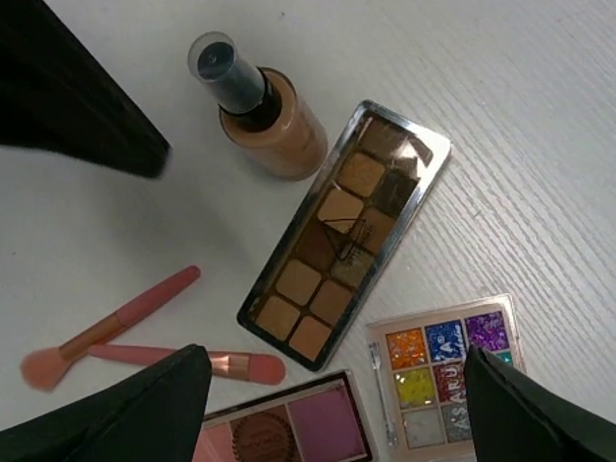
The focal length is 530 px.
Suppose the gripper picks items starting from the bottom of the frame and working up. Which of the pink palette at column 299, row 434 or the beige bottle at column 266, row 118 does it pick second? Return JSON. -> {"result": "the beige bottle"}
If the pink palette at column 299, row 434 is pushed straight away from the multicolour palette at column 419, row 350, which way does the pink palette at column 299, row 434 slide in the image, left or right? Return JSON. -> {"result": "left"}
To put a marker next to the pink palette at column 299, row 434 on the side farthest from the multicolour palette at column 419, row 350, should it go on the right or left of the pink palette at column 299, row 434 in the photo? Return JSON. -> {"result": "left"}
